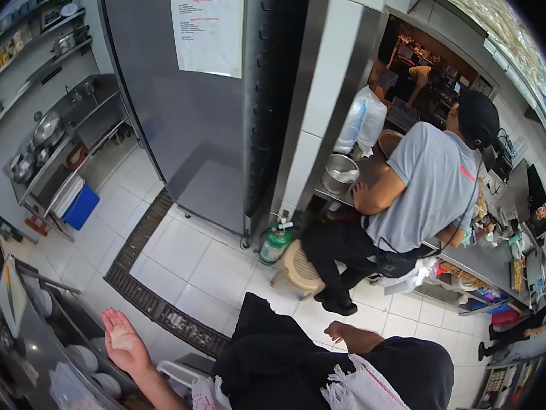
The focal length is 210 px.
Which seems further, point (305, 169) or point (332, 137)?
point (305, 169)

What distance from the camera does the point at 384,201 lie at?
621 mm

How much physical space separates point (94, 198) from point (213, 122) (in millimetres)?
1384

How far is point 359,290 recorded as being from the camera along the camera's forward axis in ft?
5.06

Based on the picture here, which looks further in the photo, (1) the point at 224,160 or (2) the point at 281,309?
(1) the point at 224,160

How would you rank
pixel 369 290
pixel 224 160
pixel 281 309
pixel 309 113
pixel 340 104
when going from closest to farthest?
pixel 340 104 → pixel 309 113 → pixel 281 309 → pixel 369 290 → pixel 224 160

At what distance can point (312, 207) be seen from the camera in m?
1.35

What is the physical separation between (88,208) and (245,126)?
76.42 inches

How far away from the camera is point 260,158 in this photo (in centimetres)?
78.7

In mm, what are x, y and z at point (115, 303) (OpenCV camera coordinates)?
(-1240, 793, 1188)

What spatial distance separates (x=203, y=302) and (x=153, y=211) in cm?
92.3

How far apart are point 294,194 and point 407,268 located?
0.57 meters

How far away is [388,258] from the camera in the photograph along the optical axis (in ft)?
2.23

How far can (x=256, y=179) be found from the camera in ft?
2.94

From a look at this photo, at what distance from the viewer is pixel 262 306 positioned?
95.3 centimetres

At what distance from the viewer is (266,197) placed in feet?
3.50

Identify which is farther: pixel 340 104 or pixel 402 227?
pixel 402 227

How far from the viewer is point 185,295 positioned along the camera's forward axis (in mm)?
1374

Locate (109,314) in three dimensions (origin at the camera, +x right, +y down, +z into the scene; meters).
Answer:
(-0.354, 0.243, 0.307)

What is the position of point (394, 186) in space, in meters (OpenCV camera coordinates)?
(0.377, -0.056, 0.569)

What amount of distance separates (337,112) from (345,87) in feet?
0.28

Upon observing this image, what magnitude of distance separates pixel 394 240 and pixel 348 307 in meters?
0.51

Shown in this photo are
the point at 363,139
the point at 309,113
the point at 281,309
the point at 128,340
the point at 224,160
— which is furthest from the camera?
the point at 224,160
